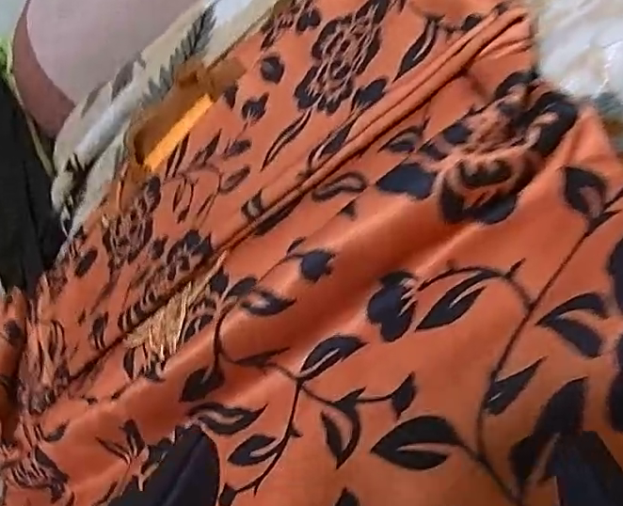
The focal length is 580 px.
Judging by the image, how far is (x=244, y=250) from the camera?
267 millimetres

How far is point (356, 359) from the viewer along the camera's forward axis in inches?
8.04

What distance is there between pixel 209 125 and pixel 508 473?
0.309 m

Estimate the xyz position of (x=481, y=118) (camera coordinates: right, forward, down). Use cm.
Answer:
(5.6, 18.4, -4.5)

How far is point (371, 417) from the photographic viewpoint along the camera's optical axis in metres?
0.184

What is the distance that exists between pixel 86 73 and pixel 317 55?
1.393ft

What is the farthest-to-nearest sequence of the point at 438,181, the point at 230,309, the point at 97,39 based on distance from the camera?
1. the point at 97,39
2. the point at 230,309
3. the point at 438,181

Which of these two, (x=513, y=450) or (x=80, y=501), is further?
(x=80, y=501)

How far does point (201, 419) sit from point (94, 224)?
276 mm

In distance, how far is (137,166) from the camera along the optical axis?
0.454 m

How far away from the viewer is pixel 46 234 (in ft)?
1.914

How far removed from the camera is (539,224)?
0.169 metres

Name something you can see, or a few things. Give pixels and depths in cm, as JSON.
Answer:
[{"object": "orange floral garment", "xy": [372, 371], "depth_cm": 19.5}]

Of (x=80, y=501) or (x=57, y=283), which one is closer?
(x=80, y=501)

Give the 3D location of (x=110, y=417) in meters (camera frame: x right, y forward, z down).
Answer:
(-0.100, 0.264, 0.078)

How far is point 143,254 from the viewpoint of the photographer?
1.213ft

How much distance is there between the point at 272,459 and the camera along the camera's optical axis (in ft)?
0.684

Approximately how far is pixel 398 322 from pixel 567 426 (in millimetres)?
78
